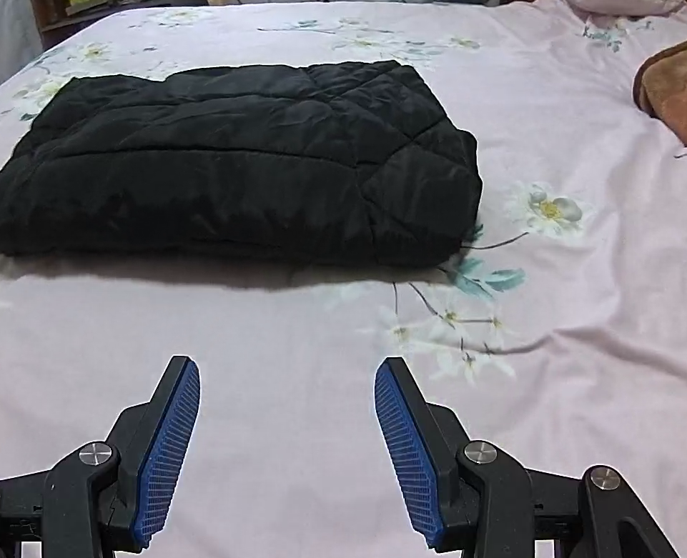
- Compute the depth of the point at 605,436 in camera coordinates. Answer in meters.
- 0.258 m
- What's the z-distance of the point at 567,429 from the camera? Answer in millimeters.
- 266 mm
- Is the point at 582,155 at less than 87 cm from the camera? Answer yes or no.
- Yes
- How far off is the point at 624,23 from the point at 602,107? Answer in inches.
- 20.9 in
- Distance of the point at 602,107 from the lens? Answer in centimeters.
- 61.8 cm
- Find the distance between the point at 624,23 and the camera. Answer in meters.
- 0.836 m
